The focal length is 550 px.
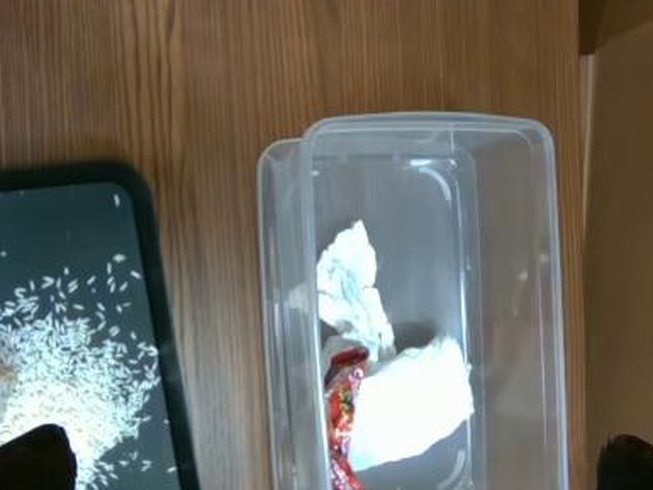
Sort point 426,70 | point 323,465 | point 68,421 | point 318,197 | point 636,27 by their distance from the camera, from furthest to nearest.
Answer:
point 636,27 → point 426,70 → point 318,197 → point 68,421 → point 323,465

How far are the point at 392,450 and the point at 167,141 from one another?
0.283m

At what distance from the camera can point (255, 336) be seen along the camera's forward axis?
0.408 m

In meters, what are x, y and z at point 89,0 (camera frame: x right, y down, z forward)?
(-0.155, -0.160, 0.367)

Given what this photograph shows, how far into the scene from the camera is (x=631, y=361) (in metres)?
0.513

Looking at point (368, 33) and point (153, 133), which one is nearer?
point (153, 133)

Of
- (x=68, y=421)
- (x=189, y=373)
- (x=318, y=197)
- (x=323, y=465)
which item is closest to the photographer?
(x=323, y=465)

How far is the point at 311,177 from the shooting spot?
31.5 centimetres

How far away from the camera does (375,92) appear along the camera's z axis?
44.7 cm

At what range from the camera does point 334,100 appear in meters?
0.433

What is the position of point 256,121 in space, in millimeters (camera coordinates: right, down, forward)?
(-51, -91, 409)

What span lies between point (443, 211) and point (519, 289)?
0.307 feet

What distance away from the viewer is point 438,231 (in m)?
0.465

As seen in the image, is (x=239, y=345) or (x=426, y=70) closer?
(x=239, y=345)

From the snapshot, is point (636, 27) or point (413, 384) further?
point (636, 27)

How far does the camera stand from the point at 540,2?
0.516 metres

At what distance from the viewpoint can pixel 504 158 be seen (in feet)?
1.386

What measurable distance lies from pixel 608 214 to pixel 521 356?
0.224 meters

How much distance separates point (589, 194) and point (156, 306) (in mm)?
449

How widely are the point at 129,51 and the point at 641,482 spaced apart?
384 mm

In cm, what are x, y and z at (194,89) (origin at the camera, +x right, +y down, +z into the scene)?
(-9.3, -10.9, 39.2)

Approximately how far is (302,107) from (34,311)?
233mm

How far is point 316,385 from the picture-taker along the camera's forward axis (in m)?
0.313
